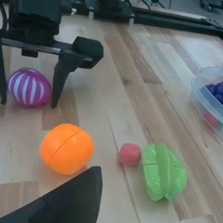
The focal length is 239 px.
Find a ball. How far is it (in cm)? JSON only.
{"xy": [29, 88], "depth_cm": 28.9}
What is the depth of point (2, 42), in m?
0.290
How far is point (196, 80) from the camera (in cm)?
40.9
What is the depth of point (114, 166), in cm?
28.6
